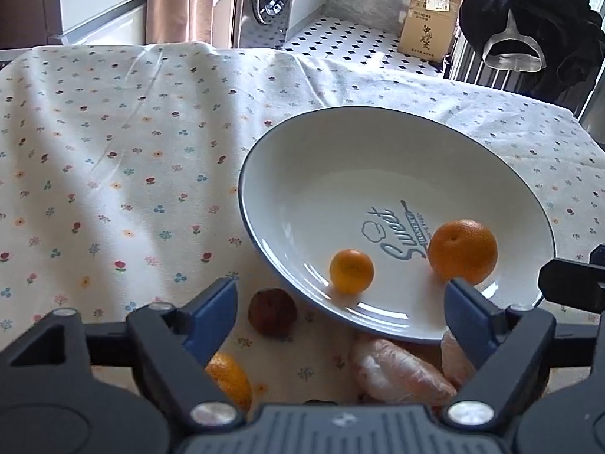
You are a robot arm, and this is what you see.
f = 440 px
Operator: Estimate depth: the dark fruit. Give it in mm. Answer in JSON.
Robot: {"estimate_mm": 216}
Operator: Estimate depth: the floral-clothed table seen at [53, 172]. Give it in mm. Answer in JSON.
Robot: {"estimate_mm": 260}
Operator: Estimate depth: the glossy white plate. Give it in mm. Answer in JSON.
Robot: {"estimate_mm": 298}
